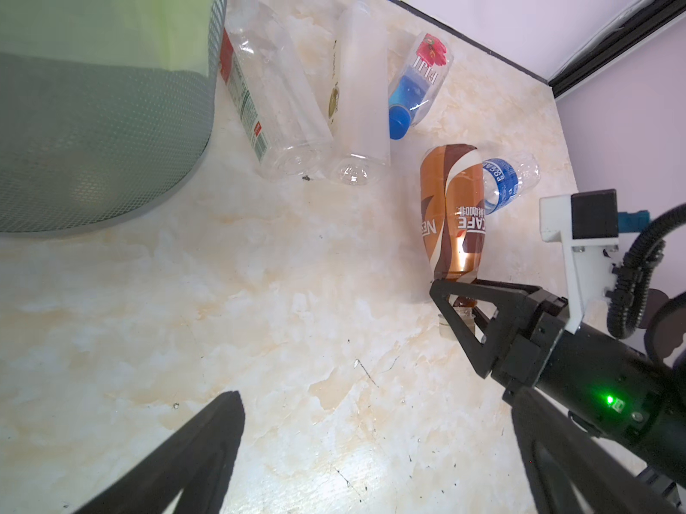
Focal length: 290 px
**Question:** If you slide a sheet of paper up over the printed photo from its bottom edge, which of the brown coffee bottle at (449, 208) or the red flower at (431, 52) gets hidden first?
A) the red flower B) the brown coffee bottle
**Answer:** B)

**Question:** Which way should a virtual pan shift the view, left or right, so that the brown coffee bottle at (449, 208) drifts toward the edge?
A) right B) left
**Answer:** B)

**Question:** If the wrist camera were remounted upside down, on which side of the red flower at (431, 52) would the gripper show up in its photos, right or left?
A) left B) right
**Answer:** B)

**Question:** If the image is read out row by row starting from the top, is the red flower at (431, 52) reached after the blue-labelled bottle at (505, 178)?
A) yes B) no
**Answer:** B)

